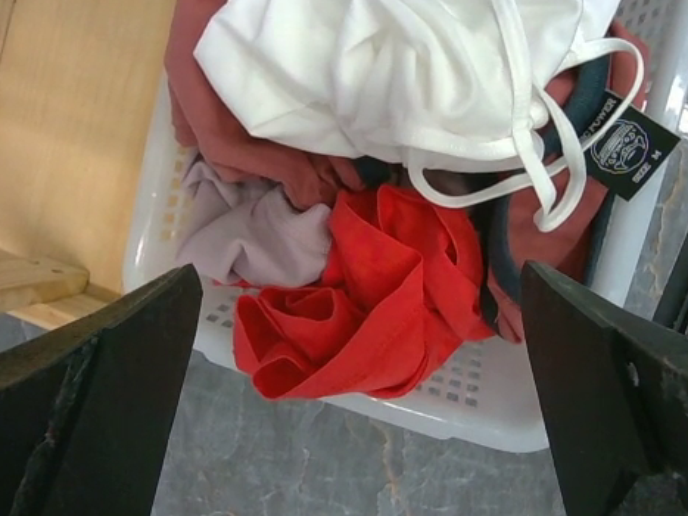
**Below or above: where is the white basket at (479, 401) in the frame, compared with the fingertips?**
Below.

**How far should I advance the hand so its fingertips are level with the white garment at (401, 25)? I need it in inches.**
4.4 inches.

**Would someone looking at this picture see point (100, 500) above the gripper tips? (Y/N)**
N.

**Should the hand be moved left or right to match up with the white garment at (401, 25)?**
Right.

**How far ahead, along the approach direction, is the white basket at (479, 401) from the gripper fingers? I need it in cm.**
3.6 centimetres.

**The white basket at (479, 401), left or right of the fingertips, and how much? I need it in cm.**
Right: 6.4 centimetres.

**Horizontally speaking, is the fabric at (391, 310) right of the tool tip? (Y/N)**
Y.

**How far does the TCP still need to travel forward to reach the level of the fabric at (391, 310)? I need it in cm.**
6.1 centimetres.

